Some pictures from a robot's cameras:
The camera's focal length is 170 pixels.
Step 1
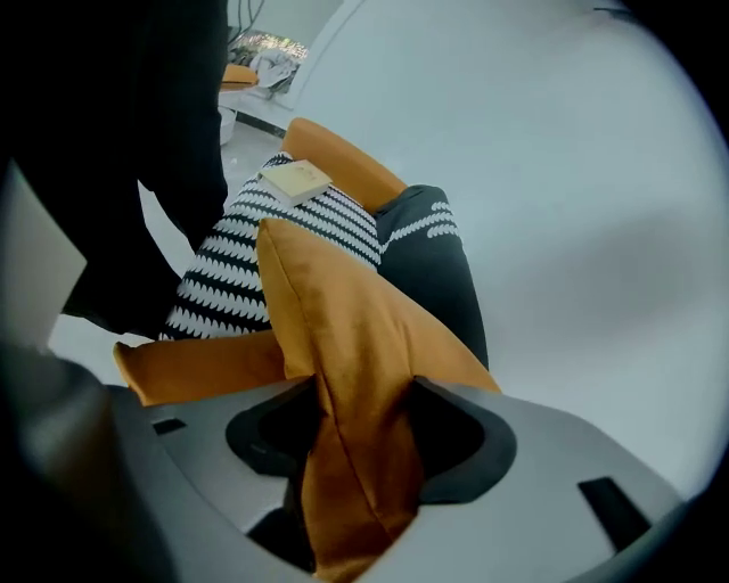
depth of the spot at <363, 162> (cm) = 62.3
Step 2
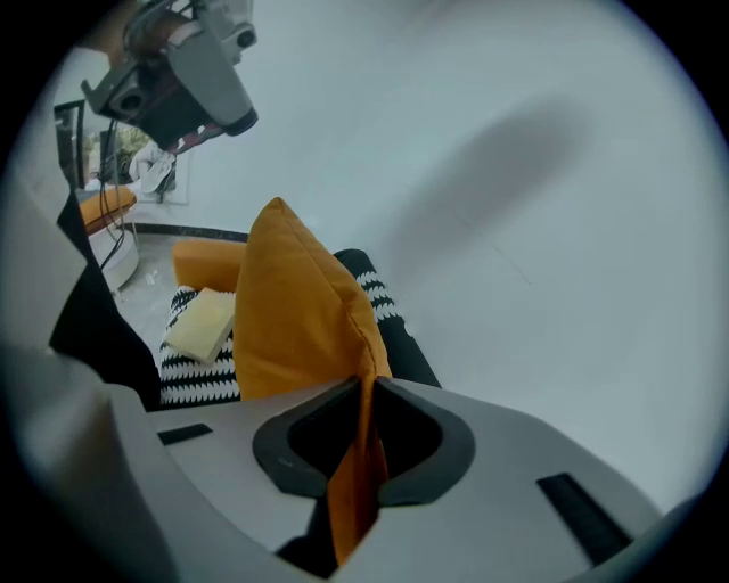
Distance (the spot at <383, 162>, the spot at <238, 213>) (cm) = 113.4
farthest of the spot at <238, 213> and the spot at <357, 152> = spot at <238, 213>
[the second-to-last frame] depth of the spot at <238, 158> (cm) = 86.7
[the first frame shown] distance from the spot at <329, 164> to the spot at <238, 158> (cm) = 89.7
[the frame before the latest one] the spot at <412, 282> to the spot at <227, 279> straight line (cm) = 51.1
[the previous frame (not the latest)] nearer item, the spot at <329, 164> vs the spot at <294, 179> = spot at <294, 179>
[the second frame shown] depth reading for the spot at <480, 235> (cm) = 32.9
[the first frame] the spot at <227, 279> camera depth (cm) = 34.2
